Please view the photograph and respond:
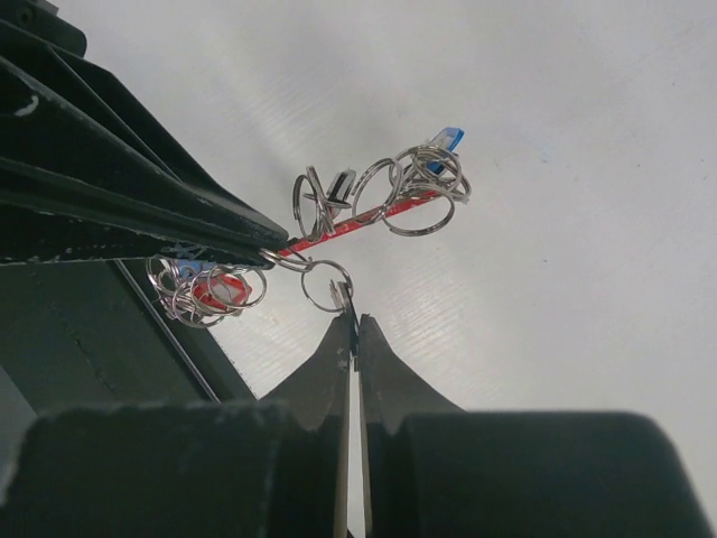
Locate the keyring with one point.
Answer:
(381,212)

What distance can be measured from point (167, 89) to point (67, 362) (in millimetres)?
241

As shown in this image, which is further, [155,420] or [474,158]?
[474,158]

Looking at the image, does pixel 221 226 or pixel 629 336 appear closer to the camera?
pixel 221 226

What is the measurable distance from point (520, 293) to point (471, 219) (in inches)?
2.80

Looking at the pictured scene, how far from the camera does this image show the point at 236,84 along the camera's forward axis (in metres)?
0.342

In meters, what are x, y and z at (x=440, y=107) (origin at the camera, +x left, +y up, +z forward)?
(-0.063, 0.130, 0.337)

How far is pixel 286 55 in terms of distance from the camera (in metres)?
0.339

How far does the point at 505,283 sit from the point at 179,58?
0.313 metres

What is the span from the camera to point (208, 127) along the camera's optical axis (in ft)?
1.135

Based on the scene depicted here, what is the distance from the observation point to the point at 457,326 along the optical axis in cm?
35.2

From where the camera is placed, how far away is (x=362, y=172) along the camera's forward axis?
34.4 centimetres

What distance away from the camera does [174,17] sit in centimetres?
34.0

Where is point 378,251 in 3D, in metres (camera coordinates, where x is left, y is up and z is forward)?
(-0.015, 0.019, 0.349)

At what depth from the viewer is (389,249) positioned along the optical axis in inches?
13.73

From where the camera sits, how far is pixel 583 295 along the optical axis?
0.346 meters

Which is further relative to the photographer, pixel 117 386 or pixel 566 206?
pixel 117 386

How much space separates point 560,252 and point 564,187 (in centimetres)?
5.1
